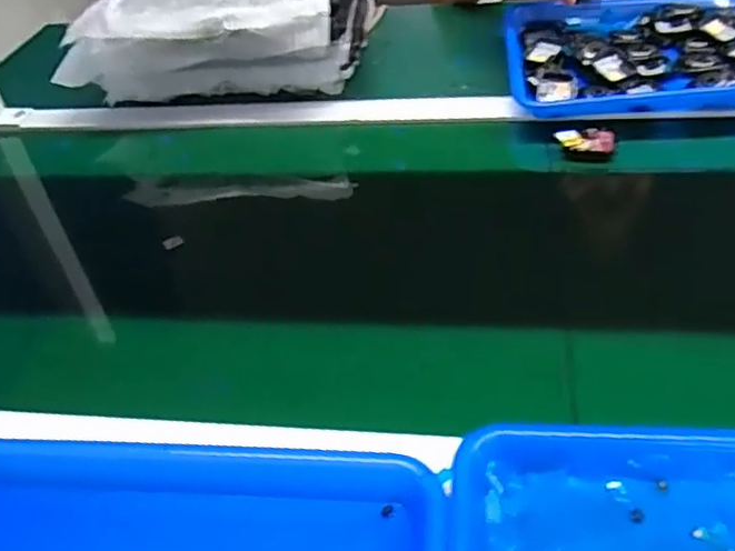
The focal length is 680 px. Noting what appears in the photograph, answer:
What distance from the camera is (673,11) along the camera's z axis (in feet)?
2.51

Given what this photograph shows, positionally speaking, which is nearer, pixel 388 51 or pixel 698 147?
pixel 698 147

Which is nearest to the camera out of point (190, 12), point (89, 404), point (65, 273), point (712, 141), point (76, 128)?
point (712, 141)

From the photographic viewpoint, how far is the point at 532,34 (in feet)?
2.53

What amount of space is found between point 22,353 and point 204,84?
46.7 cm

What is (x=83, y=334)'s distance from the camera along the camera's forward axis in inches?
39.93

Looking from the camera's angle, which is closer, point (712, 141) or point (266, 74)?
point (712, 141)

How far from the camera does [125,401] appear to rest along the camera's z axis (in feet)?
3.63

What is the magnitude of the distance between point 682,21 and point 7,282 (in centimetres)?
87.5

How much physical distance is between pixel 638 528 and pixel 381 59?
2.091 ft

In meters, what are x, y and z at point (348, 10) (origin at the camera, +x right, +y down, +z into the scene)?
(-0.020, -0.285, 0.731)

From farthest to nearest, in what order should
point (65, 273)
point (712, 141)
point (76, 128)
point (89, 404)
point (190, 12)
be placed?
point (89, 404) → point (65, 273) → point (76, 128) → point (190, 12) → point (712, 141)

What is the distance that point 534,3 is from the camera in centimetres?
78.4

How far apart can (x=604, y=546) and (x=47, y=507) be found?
350 mm

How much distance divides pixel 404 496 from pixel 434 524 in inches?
1.02

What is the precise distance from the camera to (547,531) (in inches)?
14.54

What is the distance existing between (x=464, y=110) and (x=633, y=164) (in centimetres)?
17.9

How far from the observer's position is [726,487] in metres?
0.38

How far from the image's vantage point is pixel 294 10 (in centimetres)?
69.4

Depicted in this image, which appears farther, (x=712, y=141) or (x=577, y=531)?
(x=712, y=141)

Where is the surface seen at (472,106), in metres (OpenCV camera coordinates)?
(0.110, -0.178, 0.713)

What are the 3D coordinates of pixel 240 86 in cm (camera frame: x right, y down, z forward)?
(-14.4, -21.5, 76.9)

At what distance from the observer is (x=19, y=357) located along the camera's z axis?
36.70 inches
